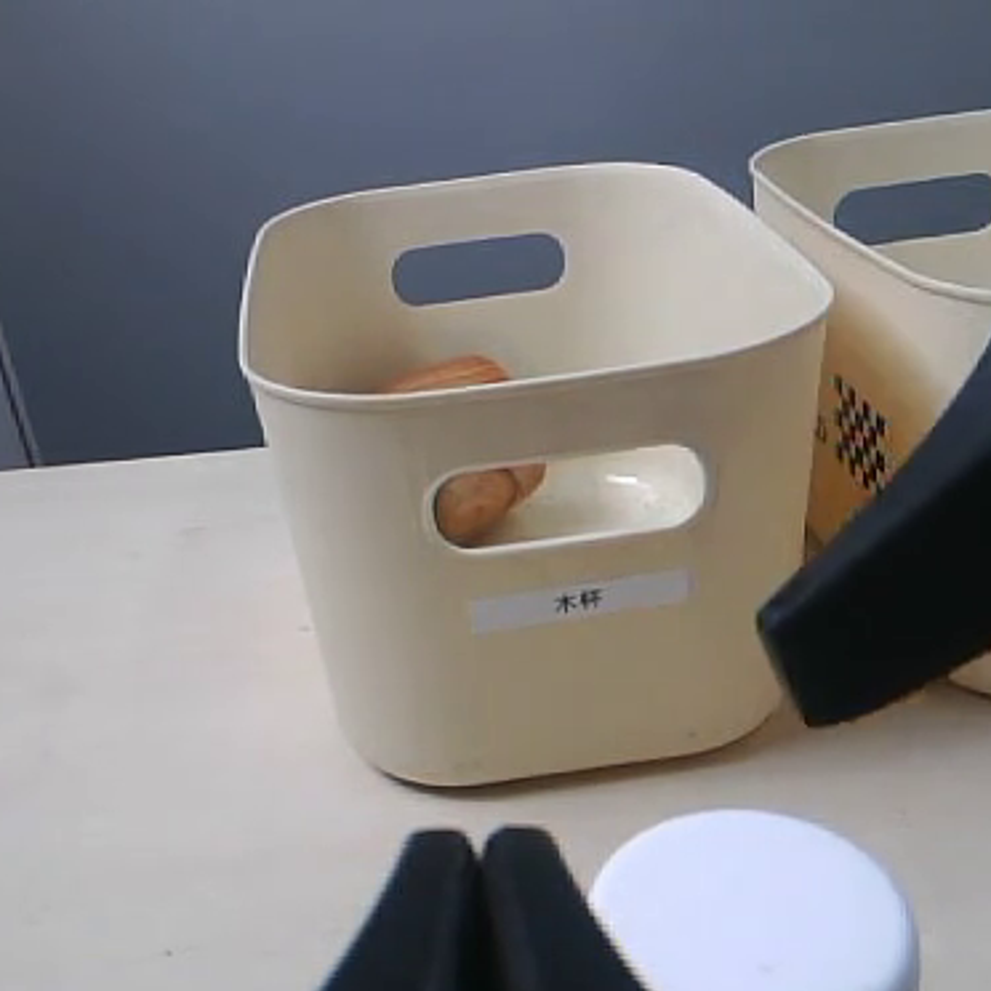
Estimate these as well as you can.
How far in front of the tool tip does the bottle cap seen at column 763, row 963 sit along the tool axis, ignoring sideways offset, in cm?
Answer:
Estimated 5.2 centimetres.
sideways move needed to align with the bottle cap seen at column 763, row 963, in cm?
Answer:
Looks like 4.0 centimetres to the right.
